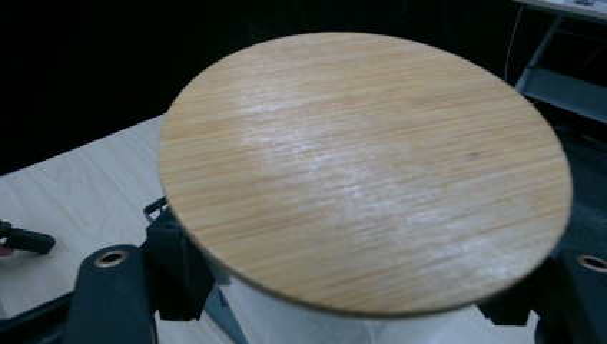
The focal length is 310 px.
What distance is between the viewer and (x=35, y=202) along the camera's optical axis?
0.41 meters

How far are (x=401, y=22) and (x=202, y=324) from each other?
1.89 meters

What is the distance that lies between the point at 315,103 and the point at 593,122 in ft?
7.84

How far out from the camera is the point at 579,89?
1473 millimetres

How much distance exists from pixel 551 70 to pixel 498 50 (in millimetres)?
276

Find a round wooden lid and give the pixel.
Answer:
(365, 168)

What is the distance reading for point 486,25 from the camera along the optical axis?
5.416 feet

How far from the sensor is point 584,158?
167.8 centimetres

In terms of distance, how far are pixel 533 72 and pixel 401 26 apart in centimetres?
72.6

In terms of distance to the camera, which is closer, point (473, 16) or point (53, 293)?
point (53, 293)

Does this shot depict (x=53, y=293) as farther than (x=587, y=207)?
No

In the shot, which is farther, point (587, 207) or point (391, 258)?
point (587, 207)

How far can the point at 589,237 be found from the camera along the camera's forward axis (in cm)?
126.5

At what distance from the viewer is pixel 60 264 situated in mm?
350

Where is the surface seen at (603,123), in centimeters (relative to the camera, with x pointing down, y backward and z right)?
(-26.9, -174.6, 169.4)

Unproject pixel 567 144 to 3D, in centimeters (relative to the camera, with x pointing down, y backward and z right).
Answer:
(-15.8, -176.8, 151.6)

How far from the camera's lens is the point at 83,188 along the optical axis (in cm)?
43.7

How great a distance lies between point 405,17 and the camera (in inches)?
70.25
